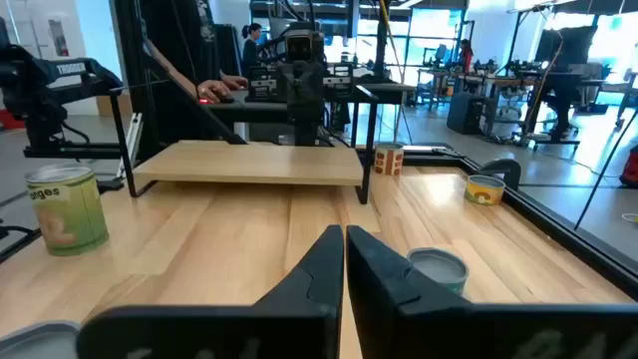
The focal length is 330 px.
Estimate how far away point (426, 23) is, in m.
4.50
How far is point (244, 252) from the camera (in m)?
0.41
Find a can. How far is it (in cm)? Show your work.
Pixel: (61, 184)
Opposite edges: (56, 164), (79, 253)
Size in the image = √((79 − 56)² + (253 − 164)²) = 92 px
Real size ≈ 11.2 cm
Distance from the camera = focal length × real size ÷ size in the image = 330 × 11.2 ÷ 92 = 40.2 cm
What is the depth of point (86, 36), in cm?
346.4
